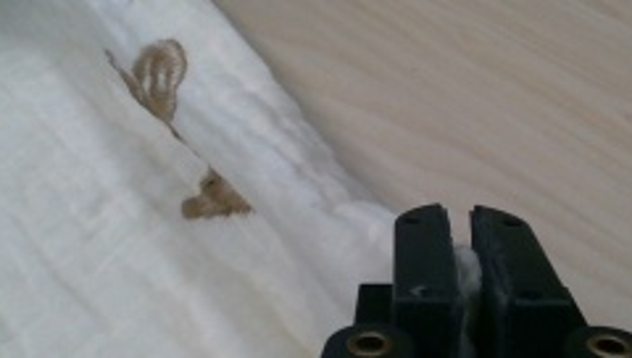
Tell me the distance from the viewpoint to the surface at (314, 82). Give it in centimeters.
24.1 centimeters.
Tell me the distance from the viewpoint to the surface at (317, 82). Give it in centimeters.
24.1 centimeters.
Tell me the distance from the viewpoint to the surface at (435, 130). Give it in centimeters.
21.8 centimeters.
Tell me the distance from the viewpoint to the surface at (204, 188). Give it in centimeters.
21.2 centimeters.
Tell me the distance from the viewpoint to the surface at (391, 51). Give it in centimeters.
25.0 centimeters.
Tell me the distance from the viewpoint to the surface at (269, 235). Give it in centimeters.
19.7 centimeters.
